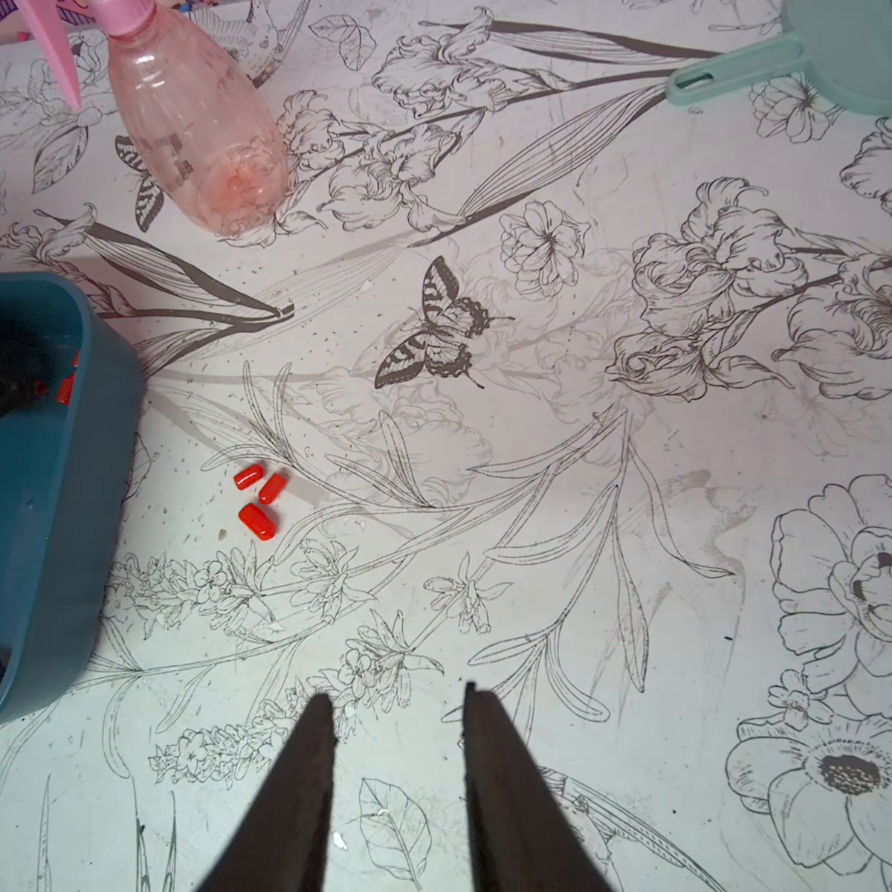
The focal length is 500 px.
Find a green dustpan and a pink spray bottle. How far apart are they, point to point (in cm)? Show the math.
Green dustpan: pixel (847, 41), depth ≈ 30.4 cm
Pink spray bottle: pixel (192, 109), depth ≈ 28.5 cm
Offset across the image ≈ 39.2 cm
Depth offset = 30.4 - 28.5 = 1.9 cm
Distance = sqrt(offset across the image^2 + depth offset^2) = sqrt(39.2^2 + 1.9^2) = 39.2 cm
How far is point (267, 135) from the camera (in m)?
0.321
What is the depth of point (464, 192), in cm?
33.6
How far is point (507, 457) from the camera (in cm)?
28.6
